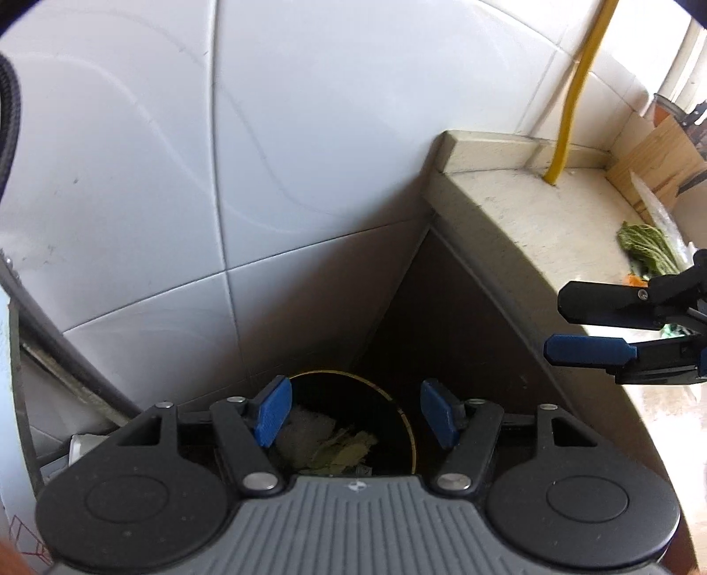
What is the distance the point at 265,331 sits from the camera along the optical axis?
369mm

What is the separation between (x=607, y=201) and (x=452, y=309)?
1.123 ft

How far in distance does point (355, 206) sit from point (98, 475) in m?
0.273

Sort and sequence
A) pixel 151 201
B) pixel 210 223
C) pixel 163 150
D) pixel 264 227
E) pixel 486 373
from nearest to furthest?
1. pixel 163 150
2. pixel 151 201
3. pixel 210 223
4. pixel 264 227
5. pixel 486 373

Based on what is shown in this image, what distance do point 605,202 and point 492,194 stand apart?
0.932 ft

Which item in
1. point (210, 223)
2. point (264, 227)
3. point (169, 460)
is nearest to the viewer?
point (169, 460)

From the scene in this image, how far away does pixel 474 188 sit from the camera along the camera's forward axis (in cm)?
28.2

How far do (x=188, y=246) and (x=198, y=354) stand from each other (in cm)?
15.7

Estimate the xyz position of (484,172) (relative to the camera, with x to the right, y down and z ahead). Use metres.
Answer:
(0.136, -0.142, 0.309)

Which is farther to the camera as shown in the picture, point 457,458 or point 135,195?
point 135,195

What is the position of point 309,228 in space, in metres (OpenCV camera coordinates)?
(-0.040, -0.067, 0.277)

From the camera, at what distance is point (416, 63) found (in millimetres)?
185

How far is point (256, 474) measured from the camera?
0.202ft

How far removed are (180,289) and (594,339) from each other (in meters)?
0.296

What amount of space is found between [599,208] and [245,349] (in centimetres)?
51.3

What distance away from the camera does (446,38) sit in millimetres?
173

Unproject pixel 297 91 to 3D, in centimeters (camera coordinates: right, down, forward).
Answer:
(-3.5, -13.0, 16.7)

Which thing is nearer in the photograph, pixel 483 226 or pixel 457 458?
pixel 457 458

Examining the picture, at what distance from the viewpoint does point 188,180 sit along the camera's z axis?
0.177 m

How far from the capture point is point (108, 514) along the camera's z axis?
39 millimetres

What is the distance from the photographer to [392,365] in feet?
1.735

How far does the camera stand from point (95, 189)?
138 millimetres
